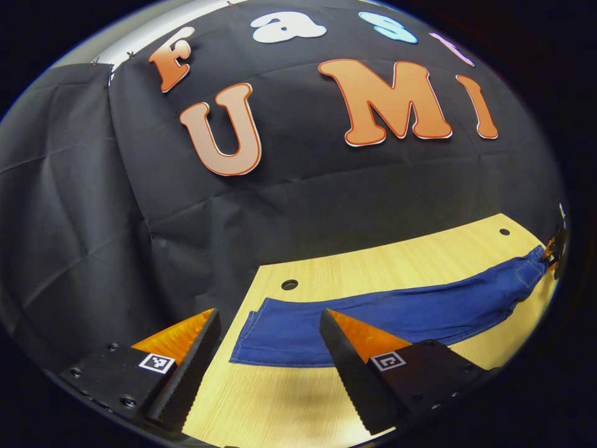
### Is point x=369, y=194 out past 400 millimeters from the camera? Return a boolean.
true

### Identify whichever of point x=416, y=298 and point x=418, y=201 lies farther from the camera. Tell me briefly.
That's point x=418, y=201.

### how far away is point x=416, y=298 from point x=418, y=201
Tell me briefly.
Close to 356 millimeters.

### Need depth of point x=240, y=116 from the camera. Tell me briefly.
Looks like 460 millimeters.

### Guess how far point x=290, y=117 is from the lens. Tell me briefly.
The depth is 472 millimeters.

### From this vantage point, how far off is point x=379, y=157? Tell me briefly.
Close to 513 millimeters.

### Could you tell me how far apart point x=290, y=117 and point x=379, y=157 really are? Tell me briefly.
Roughly 280 millimeters in a straight line.

